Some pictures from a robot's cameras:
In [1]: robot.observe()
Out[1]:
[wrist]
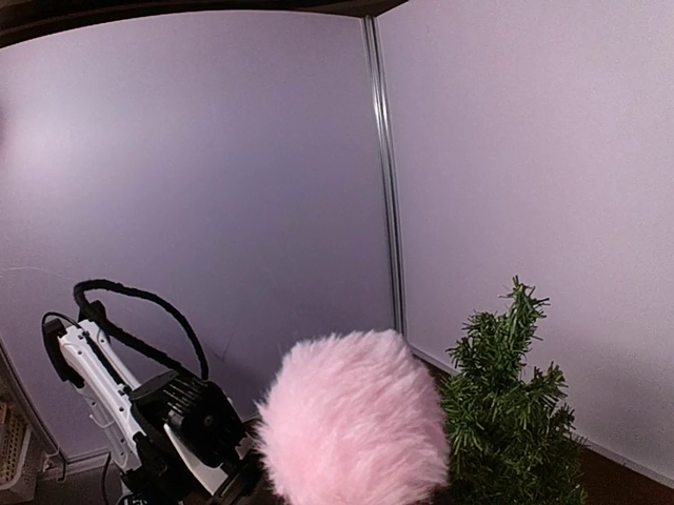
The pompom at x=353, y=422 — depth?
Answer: Roughly 2.3 inches.
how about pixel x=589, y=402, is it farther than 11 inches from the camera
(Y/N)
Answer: Y.
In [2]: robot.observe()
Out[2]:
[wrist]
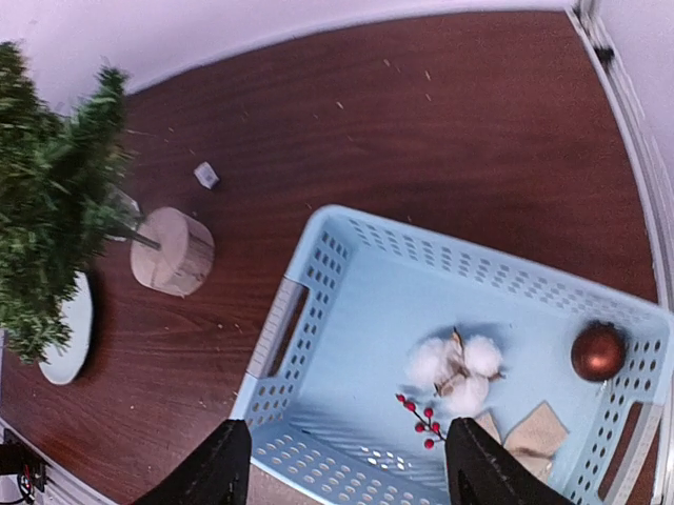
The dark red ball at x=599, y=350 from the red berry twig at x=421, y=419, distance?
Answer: 6.2 inches
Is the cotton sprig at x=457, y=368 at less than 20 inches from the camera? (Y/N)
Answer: Y.
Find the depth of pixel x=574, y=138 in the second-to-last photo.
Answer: It's 19.7 inches away.
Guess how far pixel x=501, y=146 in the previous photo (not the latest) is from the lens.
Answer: Looks like 25.1 inches.
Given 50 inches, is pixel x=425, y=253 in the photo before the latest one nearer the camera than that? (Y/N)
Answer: Y.
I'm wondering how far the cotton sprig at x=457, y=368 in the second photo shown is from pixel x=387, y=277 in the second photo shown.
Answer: About 4.2 inches.
